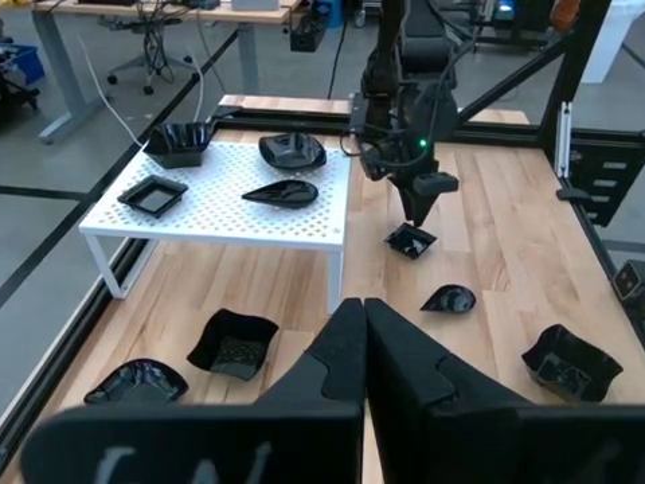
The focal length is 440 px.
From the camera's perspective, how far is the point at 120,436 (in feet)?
0.112

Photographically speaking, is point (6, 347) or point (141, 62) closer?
point (6, 347)

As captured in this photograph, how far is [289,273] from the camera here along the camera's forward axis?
25.45 inches

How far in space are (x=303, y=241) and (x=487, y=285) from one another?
0.301m

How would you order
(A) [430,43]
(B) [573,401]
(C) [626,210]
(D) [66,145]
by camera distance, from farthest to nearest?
(D) [66,145], (C) [626,210], (A) [430,43], (B) [573,401]

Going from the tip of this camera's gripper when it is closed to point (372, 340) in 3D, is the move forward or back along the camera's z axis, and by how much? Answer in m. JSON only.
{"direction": "back", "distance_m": 0.024}

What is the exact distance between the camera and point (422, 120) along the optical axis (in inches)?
22.57

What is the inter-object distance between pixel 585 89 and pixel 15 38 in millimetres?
4191

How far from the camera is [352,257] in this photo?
0.675 m

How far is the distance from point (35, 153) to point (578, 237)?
9.062 ft

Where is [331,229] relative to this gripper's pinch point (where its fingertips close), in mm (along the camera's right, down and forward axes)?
(-1, -35, 404)

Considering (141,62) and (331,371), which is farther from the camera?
(141,62)

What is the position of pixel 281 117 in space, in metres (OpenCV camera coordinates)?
(-0.093, -0.283, 0.995)

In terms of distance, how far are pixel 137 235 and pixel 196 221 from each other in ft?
0.233

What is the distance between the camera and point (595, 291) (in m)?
0.627

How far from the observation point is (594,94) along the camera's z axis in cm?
305.1

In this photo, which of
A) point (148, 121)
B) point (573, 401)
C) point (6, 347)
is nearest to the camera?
point (573, 401)

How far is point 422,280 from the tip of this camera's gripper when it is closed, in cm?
55.0

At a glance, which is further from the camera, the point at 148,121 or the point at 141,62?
the point at 141,62

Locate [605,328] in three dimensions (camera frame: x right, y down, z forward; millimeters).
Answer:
(380, 116, 575)

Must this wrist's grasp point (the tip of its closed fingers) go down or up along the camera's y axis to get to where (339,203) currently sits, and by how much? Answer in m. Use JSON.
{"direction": "up", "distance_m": 0.068}

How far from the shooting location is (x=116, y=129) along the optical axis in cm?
269.7

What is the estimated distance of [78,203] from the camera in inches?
83.90

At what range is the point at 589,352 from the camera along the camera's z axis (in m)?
0.506

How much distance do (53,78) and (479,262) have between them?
11.895 feet

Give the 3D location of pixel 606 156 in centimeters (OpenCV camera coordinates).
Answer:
(60.5, -18.1, 91.4)
